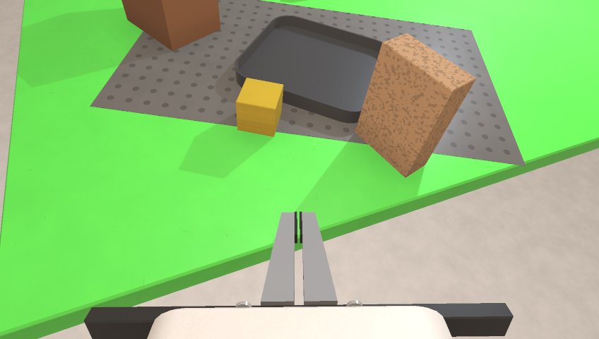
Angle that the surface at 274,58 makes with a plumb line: 90 degrees
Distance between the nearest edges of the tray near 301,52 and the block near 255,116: 17 mm
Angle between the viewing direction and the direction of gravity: 39 degrees
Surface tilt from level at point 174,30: 90 degrees
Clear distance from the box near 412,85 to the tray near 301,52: 9 mm
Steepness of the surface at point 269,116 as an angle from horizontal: 90 degrees
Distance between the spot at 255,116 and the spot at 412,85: 155 mm
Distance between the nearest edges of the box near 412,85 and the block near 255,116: 86 mm
